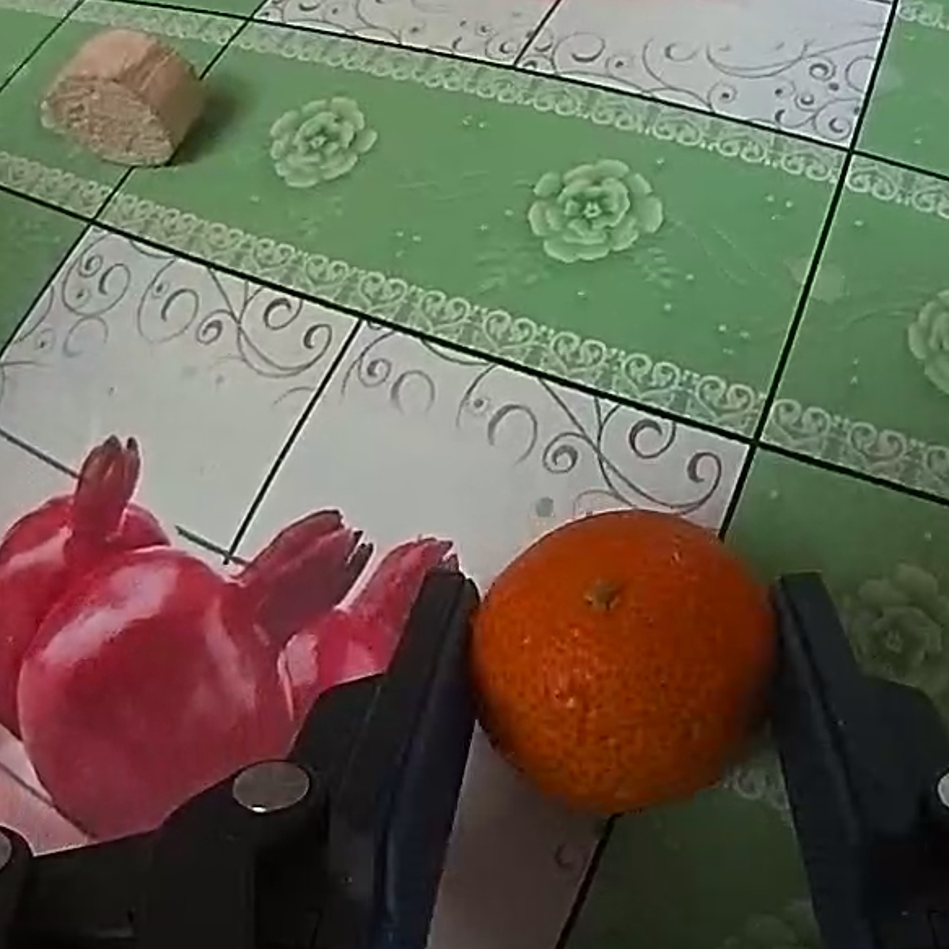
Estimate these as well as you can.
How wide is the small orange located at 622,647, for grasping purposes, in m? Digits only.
0.034
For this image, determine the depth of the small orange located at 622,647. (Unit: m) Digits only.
0.101
